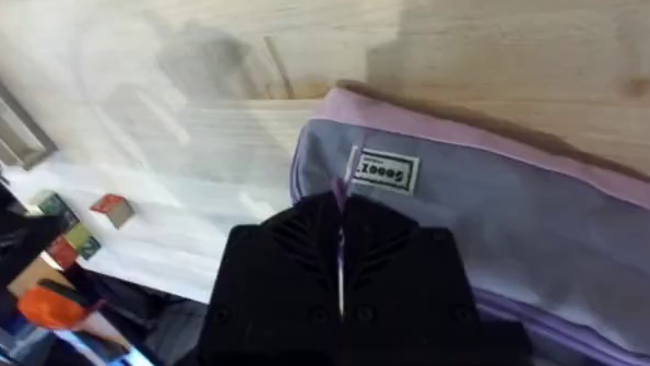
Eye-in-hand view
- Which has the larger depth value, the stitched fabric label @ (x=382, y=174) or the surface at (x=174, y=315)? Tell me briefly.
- Looks like the surface at (x=174, y=315).
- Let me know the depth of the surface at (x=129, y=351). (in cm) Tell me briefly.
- I'd say 143.0 centimetres.
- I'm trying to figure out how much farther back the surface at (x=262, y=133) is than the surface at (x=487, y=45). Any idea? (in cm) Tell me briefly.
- By about 11.4 centimetres.
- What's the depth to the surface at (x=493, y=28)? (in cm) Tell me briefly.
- Looks like 19.6 centimetres.
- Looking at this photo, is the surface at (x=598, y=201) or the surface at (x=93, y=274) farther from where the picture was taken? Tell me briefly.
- That's the surface at (x=93, y=274).
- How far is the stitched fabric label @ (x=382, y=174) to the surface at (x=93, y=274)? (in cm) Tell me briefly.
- It comes to 123.7 centimetres.
